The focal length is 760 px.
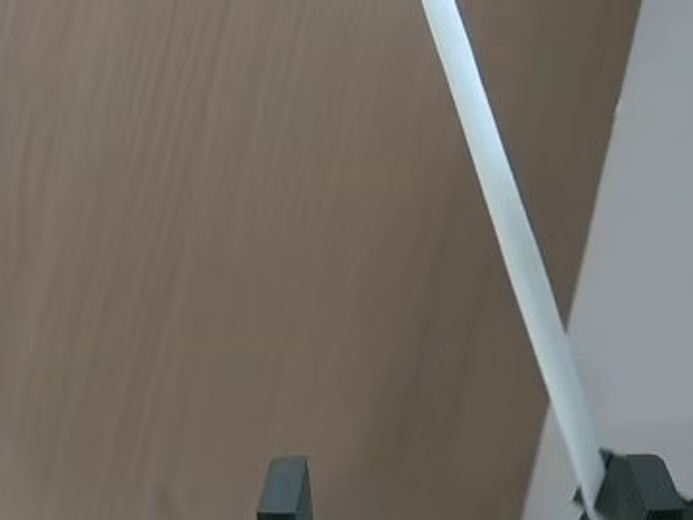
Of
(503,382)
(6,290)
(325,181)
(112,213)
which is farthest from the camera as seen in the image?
(503,382)

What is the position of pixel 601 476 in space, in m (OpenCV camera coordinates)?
(0.071, 0.061, 0.201)

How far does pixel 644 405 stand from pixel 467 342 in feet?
0.825

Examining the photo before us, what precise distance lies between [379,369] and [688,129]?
0.494m

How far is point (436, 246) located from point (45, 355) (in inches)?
14.61

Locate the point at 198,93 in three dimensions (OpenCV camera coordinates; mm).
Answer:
(-93, -107, 512)

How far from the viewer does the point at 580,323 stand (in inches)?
36.23

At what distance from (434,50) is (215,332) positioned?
1.030ft

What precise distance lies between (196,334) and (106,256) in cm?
8.8

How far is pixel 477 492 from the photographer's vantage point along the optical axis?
843 mm

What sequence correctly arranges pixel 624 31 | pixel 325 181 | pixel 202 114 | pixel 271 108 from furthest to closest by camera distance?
pixel 624 31
pixel 325 181
pixel 271 108
pixel 202 114

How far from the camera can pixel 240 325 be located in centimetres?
56.4

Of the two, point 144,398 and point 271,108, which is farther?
point 271,108

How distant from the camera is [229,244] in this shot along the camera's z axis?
0.547m

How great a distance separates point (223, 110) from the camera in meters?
0.527

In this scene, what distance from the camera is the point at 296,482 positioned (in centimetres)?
17.2

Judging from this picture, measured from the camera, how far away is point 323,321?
62.4 centimetres

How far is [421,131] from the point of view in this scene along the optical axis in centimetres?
67.6

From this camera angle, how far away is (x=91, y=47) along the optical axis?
18.01 inches

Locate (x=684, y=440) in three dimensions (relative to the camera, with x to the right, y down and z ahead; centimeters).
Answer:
(38.7, 20.6, 81.4)

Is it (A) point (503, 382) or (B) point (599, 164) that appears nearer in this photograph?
(A) point (503, 382)

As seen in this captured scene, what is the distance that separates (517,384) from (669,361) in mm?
180
